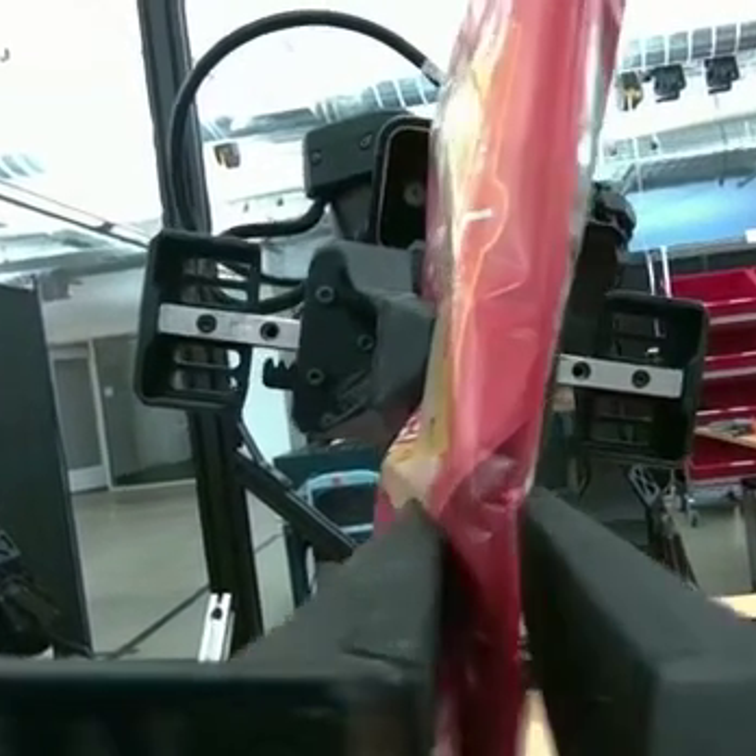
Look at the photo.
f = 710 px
fingertip-to-snack wrapper seen at (522, 105) distance:
5.9 cm.
